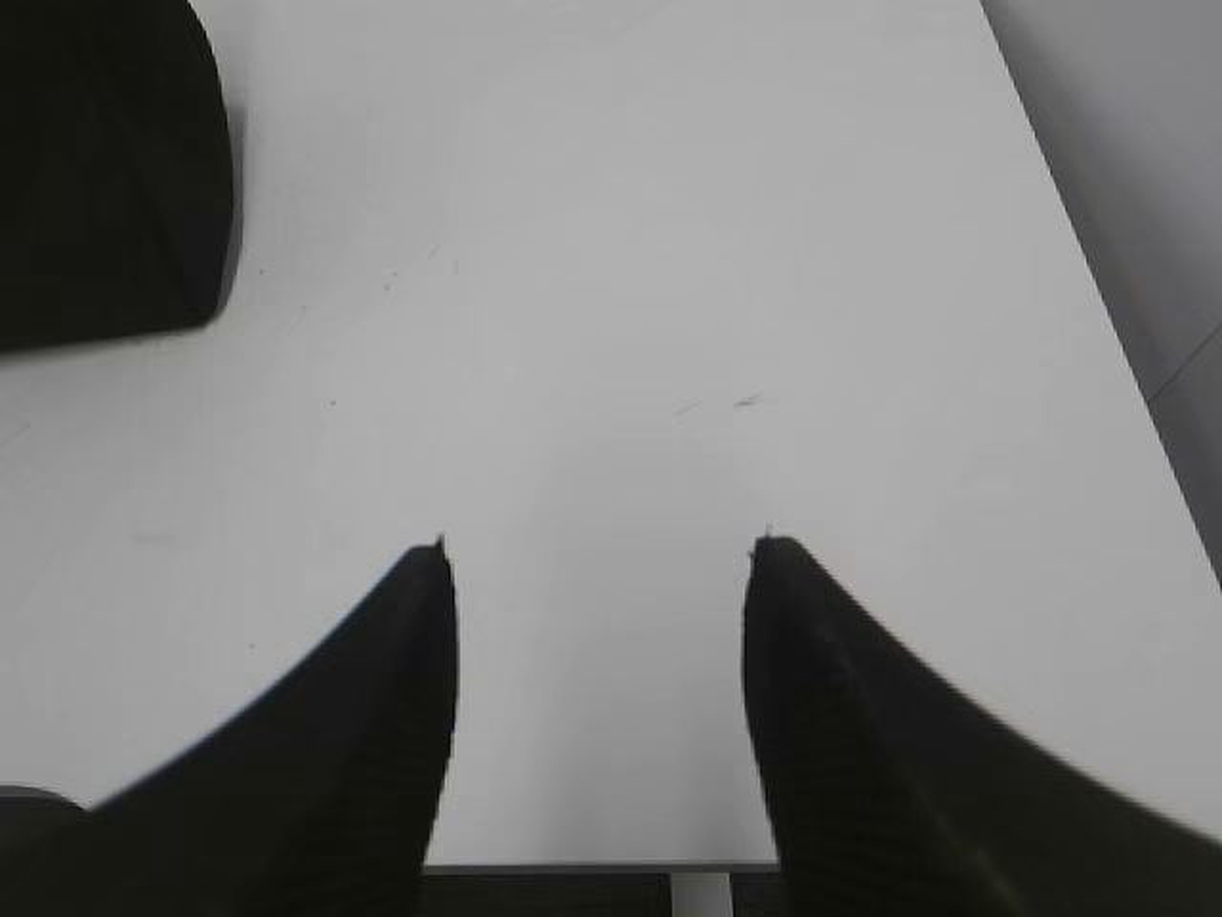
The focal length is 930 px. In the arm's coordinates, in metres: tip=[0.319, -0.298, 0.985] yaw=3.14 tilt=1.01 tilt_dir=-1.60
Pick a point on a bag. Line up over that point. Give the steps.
Bag: at (104, 174)
Going straight down, the gripper lands at: (572, 887)
Offset right in the image ≈ -0.172 m
Offset up in the image ≈ 0.225 m
Image right, in the arm's axes = (cos(yaw), sin(yaw)) = (cos(3.14), sin(3.14)) = (-1.000, 0.002)
Image up, in the arm's axes = (-sin(yaw), cos(yaw)) = (-0.002, -1.000)
Move = offset right × image right + offset up × image up = -0.172 × (-1.000, 0.002) + 0.225 × (-0.002, -1.000) = (0.172, -0.225) m
Target = tip + move = (0.319, -0.298) + (0.172, -0.225) = (0.491, -0.523) m
Length of the move = √(0.172² + (-0.225)²) = 0.283 m
Already lined up (within 0.02 m)? 0.283 ≥ 0.02, so no
